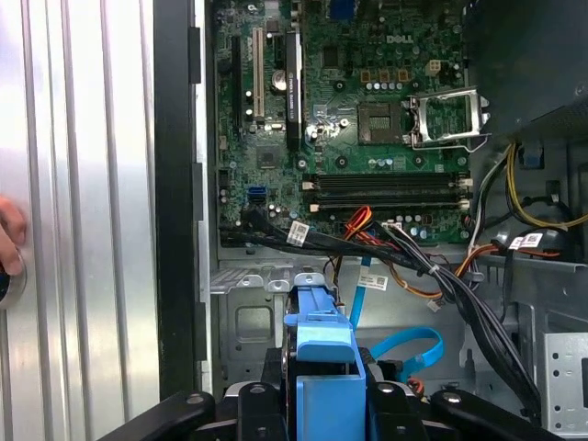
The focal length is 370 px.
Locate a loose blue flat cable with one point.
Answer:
[435, 350]

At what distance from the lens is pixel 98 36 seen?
370 millimetres

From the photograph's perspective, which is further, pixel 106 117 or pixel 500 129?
pixel 106 117

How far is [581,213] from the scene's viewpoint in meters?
0.357

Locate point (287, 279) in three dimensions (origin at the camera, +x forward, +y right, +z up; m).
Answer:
(0.218, -0.003, -0.033)

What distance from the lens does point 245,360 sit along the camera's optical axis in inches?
14.25

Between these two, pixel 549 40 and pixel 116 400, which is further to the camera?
pixel 116 400

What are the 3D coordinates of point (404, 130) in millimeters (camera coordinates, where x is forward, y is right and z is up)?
(356, 110, 92)

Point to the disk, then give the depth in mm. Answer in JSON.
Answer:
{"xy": [322, 353], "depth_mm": 114}

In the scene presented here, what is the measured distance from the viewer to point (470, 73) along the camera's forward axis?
357mm

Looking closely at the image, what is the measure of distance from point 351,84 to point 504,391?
313 mm

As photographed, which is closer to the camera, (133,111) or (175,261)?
(175,261)

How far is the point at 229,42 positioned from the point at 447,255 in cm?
30.0

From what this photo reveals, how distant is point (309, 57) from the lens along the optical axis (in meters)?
0.358

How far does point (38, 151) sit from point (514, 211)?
0.468 m

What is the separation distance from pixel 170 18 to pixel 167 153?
0.241 ft

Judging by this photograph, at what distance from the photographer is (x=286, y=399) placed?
4.51 inches

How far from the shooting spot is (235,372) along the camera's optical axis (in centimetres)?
36.1

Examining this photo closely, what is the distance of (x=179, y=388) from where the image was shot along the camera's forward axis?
192mm
